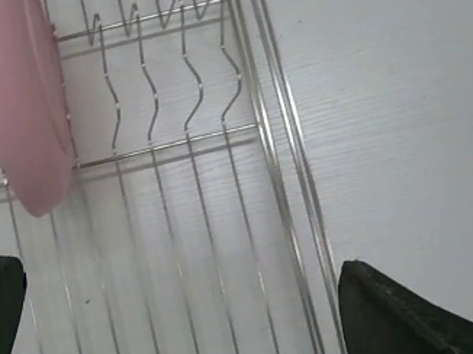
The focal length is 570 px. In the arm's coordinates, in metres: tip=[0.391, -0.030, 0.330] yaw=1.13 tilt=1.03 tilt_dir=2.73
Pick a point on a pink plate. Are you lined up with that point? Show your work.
Pink plate: pixel (10, 39)
Going straight down, the gripper lands at: (209, 285)
Error right in the image: about -0.096 m
Error up in the image: about 0.122 m
Image right, in the arm's axes = (cos(yaw), sin(yaw)) = (cos(1.13), sin(1.13)) = (0.427, 0.904)
Image up, in the arm's axes = (-sin(yaw), cos(yaw)) = (-0.904, 0.427)
Move = error right * image right + error up * image up = -0.096 * (0.427, 0.904) + 0.122 * (-0.904, 0.427) = (-0.151, -0.035) m
Goal = tip + move = (0.391, -0.030) + (-0.151, -0.035) = (0.240, -0.065) m
Length of the move = sqrt((-0.151)^2 + (-0.035)^2) = 0.155 m
Lined up (within 0.02 m)? 0.155 >= 0.02, so no
